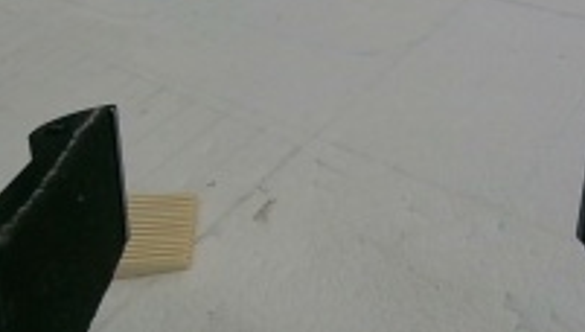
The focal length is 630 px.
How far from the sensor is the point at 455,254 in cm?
18.8

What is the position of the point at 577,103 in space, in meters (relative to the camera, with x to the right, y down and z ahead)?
(0.103, -0.023, 0.228)

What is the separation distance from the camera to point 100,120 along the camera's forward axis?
0.09 meters

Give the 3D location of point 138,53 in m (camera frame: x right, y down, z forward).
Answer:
(-0.075, -0.055, 0.303)

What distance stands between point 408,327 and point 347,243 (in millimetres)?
34

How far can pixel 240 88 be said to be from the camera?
26.8 centimetres

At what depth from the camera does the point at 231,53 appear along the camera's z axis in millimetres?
291

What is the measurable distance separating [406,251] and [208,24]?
175 millimetres

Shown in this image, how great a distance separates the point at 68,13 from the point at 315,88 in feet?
0.56

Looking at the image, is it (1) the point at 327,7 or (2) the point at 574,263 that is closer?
(2) the point at 574,263

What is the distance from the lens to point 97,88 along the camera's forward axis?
0.28 meters

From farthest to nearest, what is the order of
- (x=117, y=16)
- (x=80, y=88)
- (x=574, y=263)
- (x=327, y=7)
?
(x=117, y=16) → (x=327, y=7) → (x=80, y=88) → (x=574, y=263)

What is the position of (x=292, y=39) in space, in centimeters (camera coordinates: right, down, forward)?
(0.0, -5.9, 29.2)

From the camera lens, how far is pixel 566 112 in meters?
0.23

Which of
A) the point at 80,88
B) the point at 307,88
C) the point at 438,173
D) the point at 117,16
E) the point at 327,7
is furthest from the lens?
the point at 117,16

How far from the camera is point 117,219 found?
0.10 m

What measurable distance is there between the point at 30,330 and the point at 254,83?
0.20 metres

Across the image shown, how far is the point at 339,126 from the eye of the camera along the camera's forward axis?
0.786 ft

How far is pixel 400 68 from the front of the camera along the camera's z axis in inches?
10.34

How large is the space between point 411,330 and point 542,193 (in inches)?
2.56

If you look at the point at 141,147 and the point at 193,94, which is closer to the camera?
the point at 141,147

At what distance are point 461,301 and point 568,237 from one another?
0.04 metres

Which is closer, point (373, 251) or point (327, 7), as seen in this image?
point (373, 251)
